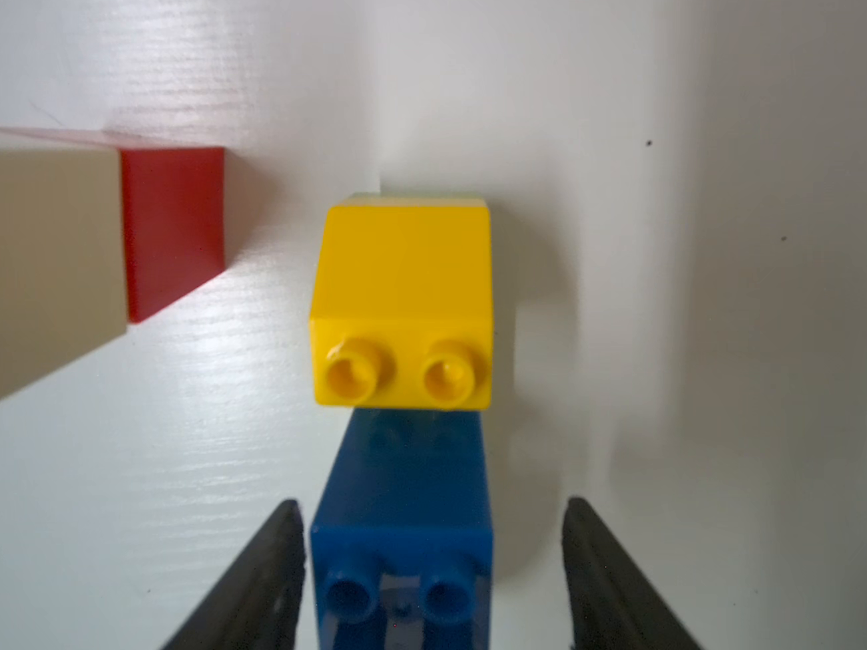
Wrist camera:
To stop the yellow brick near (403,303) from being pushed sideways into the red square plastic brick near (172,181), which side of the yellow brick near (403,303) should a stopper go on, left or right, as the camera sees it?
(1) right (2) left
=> (2)
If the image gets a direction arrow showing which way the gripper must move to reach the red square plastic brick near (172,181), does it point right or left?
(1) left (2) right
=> (1)
